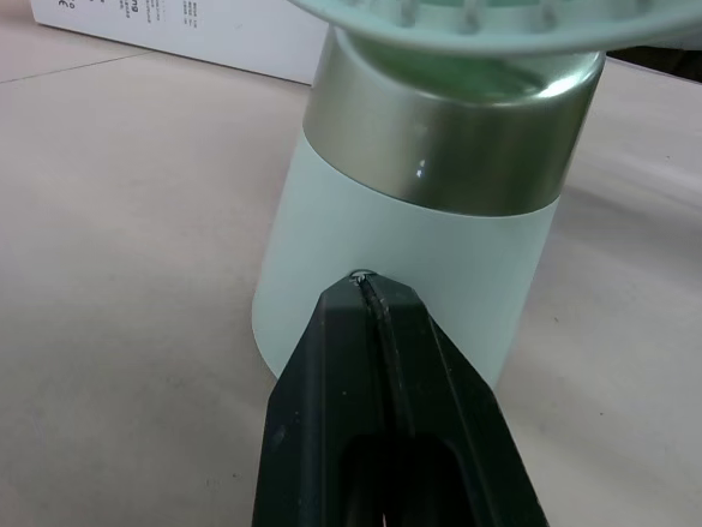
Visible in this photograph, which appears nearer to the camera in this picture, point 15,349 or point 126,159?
point 15,349

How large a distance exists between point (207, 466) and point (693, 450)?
0.134 meters

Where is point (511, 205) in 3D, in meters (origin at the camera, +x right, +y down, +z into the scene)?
(0.034, -0.012, 0.100)

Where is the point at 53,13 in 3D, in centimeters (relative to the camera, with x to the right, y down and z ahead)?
(-19.7, -16.5, 30.1)

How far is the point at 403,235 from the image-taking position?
0.324ft

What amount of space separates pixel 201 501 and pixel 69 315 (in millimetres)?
67

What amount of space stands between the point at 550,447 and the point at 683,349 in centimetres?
8.4

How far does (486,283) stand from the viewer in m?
0.107

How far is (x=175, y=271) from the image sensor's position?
0.151m

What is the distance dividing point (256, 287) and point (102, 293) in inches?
1.80

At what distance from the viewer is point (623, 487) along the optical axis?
0.121m

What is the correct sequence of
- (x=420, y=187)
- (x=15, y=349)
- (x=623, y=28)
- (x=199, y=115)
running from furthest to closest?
(x=199, y=115) → (x=15, y=349) → (x=420, y=187) → (x=623, y=28)

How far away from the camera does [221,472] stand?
104 mm

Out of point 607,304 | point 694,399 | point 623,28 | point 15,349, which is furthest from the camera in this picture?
point 607,304

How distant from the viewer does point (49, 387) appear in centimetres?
11.1

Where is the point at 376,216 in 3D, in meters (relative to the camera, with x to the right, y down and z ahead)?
(0.005, -0.010, 0.099)

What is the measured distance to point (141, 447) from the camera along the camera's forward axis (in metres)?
0.105

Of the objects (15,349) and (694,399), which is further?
(694,399)

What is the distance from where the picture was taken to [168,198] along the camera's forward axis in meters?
0.183

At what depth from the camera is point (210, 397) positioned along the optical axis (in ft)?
0.386

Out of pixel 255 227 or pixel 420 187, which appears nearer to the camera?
pixel 420 187

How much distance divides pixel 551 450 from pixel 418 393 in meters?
0.083

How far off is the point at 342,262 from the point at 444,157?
3.1 centimetres
